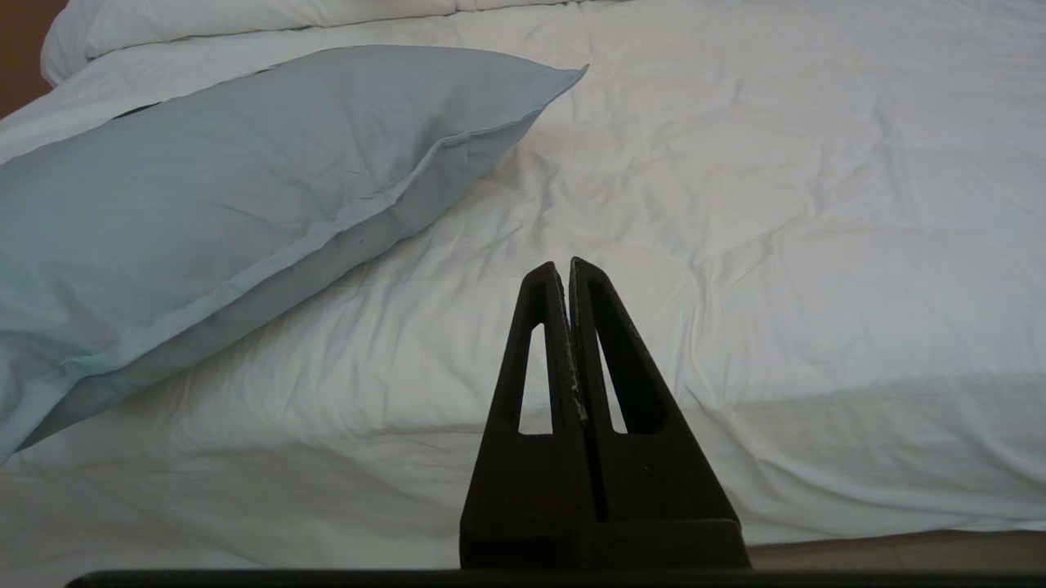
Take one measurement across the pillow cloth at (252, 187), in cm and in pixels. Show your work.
Actual span ~ 19.1 cm
Endpoints: (204, 90), (307, 297)
Span in pixels = sqrt((307 - 204)**2 + (297 - 90)**2) = 231 px
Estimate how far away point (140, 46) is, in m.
0.99
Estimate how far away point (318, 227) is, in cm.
39.9
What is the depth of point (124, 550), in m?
0.49
